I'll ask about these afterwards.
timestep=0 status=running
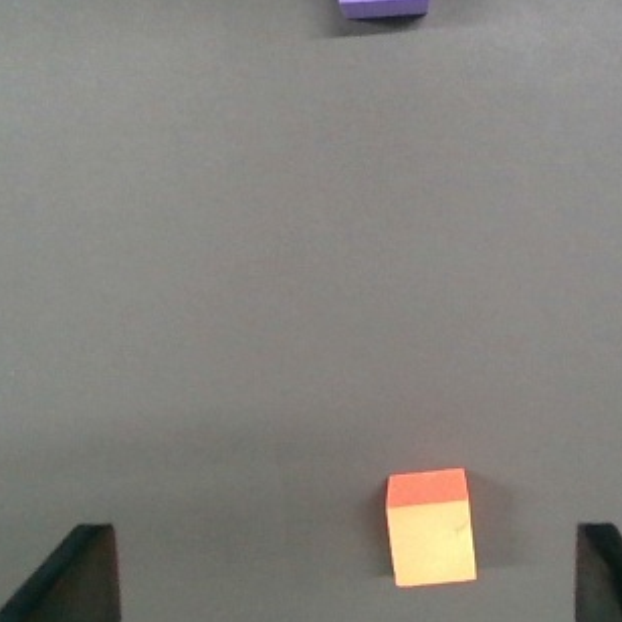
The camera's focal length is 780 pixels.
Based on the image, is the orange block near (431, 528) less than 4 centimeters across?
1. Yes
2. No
2
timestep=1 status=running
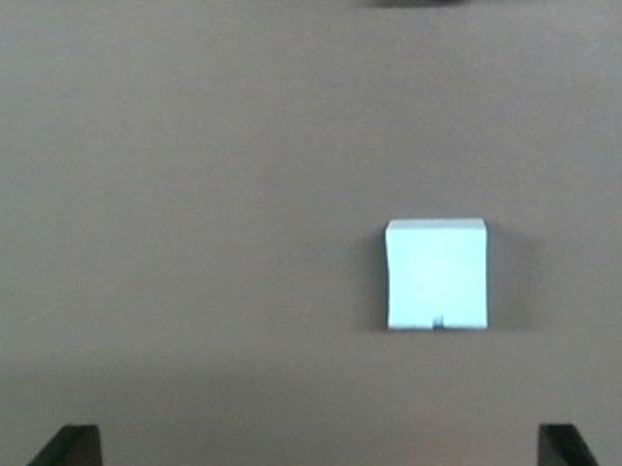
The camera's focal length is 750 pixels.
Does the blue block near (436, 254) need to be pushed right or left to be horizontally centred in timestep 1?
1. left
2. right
1
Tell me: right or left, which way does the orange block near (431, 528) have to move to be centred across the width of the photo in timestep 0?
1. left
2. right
1
